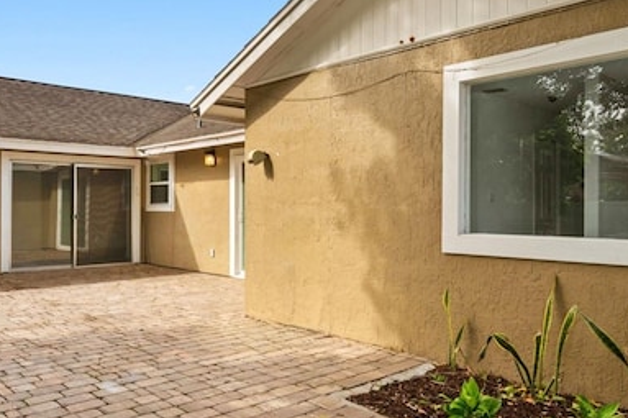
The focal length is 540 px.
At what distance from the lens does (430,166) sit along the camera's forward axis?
16.7ft

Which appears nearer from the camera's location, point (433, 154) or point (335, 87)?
point (433, 154)

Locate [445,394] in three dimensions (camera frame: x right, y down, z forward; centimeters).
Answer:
(103, 146, 424)

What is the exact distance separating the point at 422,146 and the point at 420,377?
211 cm

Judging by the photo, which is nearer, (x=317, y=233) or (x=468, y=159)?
(x=468, y=159)

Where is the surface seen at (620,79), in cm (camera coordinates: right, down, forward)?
(227, -96, 409)

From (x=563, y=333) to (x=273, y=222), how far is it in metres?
3.66

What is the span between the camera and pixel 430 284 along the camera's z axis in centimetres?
508

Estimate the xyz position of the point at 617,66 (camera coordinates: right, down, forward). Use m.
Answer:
(2.24, -1.06, 4.08)

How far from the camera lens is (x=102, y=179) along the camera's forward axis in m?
12.7

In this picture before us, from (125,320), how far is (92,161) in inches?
262

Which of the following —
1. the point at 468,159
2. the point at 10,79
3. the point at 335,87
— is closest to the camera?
the point at 468,159

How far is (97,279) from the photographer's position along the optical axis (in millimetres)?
10561

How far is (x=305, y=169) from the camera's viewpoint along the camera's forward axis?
633 cm

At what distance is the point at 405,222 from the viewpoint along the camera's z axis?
208 inches

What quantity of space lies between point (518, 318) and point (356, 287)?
5.84 feet

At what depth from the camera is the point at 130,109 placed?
15391 millimetres

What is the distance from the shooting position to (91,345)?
5.64 meters

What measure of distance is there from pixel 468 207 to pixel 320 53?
253 centimetres

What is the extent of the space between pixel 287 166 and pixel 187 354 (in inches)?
99.6

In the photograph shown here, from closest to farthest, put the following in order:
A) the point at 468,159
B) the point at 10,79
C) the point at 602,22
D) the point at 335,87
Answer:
the point at 602,22 → the point at 468,159 → the point at 335,87 → the point at 10,79

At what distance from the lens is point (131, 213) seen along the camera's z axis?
13.2 m

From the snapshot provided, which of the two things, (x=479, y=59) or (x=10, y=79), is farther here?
(x=10, y=79)
